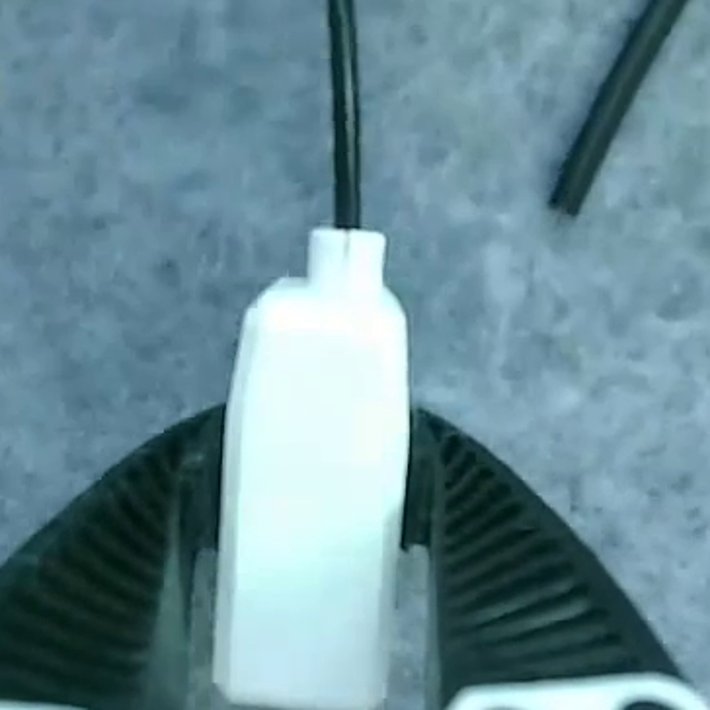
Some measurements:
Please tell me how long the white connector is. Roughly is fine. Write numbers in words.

Two inches

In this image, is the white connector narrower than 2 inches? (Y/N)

Y

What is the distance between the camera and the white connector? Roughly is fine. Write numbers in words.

Four inches

